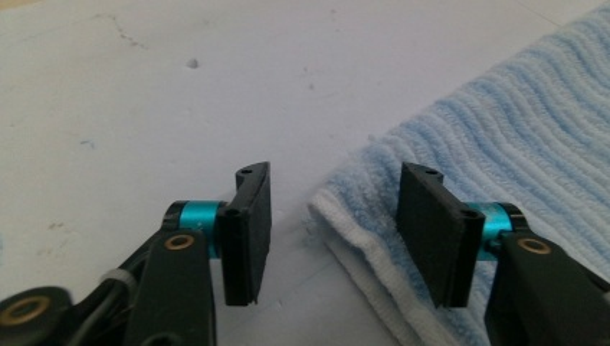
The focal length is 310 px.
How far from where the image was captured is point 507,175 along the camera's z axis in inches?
4.07

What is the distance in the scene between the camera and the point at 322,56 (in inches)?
6.24

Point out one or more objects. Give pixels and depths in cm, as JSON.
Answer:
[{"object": "towel", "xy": [502, 130], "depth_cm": 11.3}]

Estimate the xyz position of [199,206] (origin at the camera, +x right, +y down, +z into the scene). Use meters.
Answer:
(-0.027, 0.009, 0.079)

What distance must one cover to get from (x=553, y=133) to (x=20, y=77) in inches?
9.00

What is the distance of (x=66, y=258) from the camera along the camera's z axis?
10.1 cm

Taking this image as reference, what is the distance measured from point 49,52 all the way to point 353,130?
154 mm

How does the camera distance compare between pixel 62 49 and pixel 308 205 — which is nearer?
pixel 308 205

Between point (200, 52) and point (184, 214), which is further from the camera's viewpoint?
point (200, 52)

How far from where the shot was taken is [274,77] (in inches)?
5.88

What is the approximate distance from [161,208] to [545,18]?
0.757ft

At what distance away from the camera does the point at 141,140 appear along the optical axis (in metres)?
0.127

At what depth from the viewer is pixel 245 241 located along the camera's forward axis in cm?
6.9

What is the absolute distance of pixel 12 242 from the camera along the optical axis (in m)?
0.103

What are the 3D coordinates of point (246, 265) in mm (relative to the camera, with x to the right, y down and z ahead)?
(-13, 21, 71)

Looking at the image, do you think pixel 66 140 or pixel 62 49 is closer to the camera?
pixel 66 140

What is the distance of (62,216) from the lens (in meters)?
0.109

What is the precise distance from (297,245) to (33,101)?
133mm
